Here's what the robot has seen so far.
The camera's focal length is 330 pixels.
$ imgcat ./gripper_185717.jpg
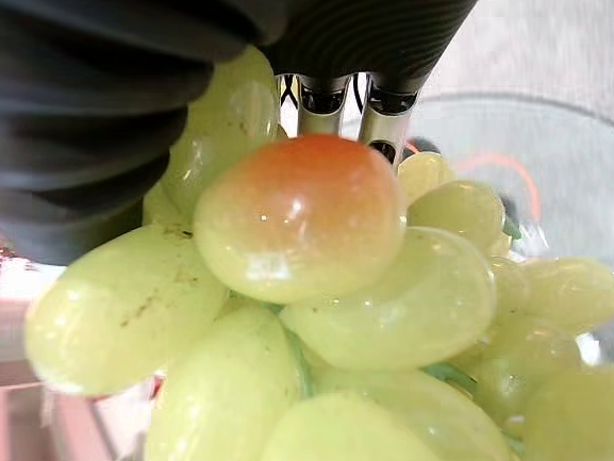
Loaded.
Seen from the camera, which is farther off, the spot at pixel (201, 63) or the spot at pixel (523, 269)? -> The spot at pixel (523, 269).
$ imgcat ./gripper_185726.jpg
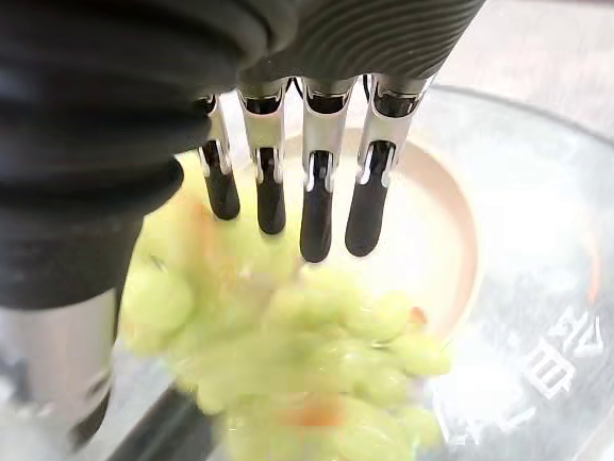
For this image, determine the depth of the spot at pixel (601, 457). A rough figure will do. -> About 18 centimeters.
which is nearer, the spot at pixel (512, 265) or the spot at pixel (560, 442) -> The spot at pixel (560, 442).
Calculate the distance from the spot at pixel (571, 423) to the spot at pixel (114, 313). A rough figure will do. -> About 24 centimeters.
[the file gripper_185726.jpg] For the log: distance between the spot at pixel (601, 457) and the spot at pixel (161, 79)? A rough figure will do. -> About 26 centimeters.
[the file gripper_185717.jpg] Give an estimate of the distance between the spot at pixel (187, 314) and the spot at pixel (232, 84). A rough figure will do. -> About 5 centimeters.
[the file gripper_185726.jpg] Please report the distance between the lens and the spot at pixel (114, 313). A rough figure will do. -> About 7 centimeters.
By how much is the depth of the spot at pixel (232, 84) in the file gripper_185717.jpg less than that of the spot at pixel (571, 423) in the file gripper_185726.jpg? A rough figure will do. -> 11 centimeters.
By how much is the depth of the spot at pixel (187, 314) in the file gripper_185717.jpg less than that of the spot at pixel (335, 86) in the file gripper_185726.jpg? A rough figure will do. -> 3 centimeters.
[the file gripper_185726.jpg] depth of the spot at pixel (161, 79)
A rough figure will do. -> About 5 centimeters.
